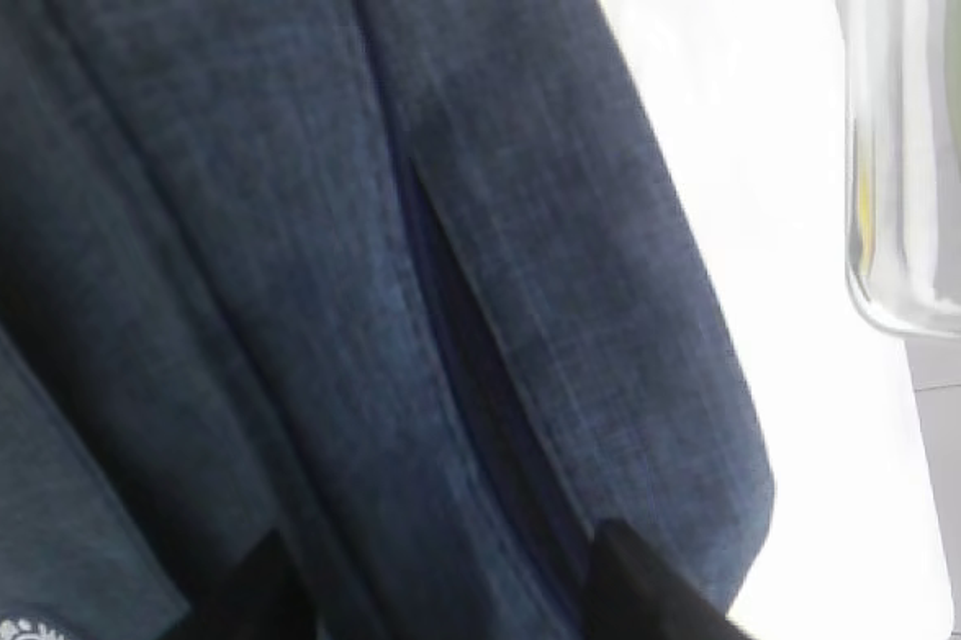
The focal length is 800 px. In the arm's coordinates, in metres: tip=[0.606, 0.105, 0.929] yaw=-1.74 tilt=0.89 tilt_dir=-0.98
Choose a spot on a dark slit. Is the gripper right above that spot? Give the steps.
Dark slit: pixel (472, 359)
Going straight down, the gripper lands at: (452, 578)
Error right in the image ≈ -0.005 m, ignoring height (the point only appears right of the landing spot because of the viewpoint)
Error up in the image ≈ 0.032 m
Image right, in the arm's axes = (cos(yaw), sin(yaw)) = (cos(-1.74), sin(-1.74)) = (-0.168, -0.986)
Image up, in the arm's axes = (-sin(yaw), cos(yaw)) = (0.986, -0.168)
Move = error right × image right + error up × image up = -0.005 × (-0.168, -0.986) + 0.032 × (0.986, -0.168) = (0.032, 0.000) m
Goal = tip + move = (0.606, 0.105) + (0.032, 0.000) = (0.638, 0.105) m
Distance to move = √(0.032² + 0.000²) = 0.032 m
Lined up (within 0.02 m)? 0.032 ≥ 0.02, so no
